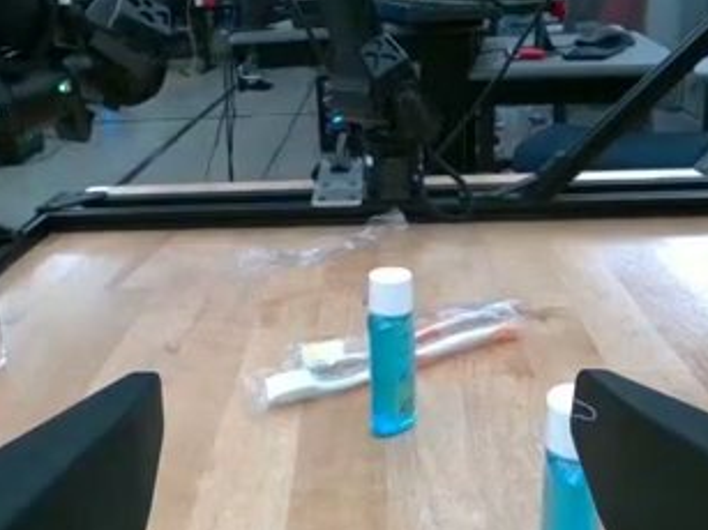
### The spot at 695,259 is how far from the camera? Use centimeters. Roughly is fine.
64

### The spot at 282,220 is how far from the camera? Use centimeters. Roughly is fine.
76

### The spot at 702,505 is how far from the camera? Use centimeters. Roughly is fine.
8

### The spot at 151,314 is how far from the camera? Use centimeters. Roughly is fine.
56

